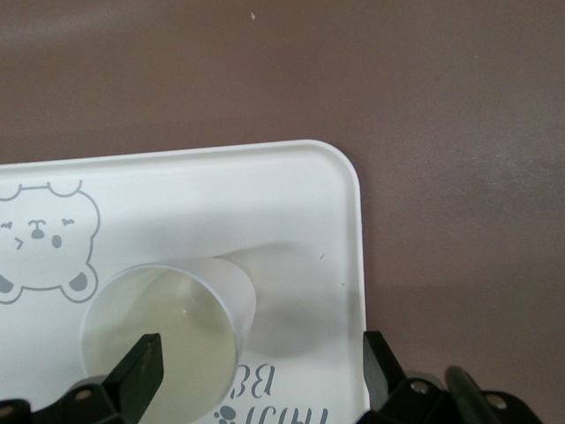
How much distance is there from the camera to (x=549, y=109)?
20.6 cm

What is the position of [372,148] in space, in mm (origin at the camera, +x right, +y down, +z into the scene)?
(57, -42, 221)

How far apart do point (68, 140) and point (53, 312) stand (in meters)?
0.129

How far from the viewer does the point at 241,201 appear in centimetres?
23.1

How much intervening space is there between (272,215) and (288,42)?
0.380ft

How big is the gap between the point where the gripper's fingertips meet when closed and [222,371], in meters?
0.040

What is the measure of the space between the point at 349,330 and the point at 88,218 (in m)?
0.200

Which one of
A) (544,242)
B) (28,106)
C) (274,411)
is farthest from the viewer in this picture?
(28,106)

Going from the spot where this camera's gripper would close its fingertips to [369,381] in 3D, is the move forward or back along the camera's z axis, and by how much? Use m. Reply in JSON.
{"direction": "back", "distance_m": 0.027}

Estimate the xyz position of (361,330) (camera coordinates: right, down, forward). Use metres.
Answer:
(0.049, 0.075, 0.219)

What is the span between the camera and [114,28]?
0.796 feet

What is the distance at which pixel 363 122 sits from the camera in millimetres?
221

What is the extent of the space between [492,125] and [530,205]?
5.4 centimetres

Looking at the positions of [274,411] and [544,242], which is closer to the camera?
[544,242]

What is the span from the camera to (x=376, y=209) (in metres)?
0.222

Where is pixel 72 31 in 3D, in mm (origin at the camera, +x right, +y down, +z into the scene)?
(-155, -133, 247)

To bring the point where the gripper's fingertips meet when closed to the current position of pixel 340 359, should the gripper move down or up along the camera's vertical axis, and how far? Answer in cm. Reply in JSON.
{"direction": "down", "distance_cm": 3.7}

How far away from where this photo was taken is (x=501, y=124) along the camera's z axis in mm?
210

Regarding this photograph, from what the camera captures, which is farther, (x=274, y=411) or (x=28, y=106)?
(x=28, y=106)

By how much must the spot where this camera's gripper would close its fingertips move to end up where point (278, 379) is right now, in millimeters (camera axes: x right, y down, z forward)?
(7, 53, 67)

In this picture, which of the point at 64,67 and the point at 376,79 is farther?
the point at 64,67

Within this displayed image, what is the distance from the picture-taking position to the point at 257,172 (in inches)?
8.98

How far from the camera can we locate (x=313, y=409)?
227mm

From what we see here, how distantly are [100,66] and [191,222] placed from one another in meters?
0.132

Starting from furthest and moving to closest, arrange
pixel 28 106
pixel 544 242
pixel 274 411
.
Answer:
pixel 28 106 → pixel 274 411 → pixel 544 242

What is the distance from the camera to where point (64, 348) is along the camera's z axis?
25.3cm

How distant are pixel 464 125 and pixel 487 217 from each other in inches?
2.34
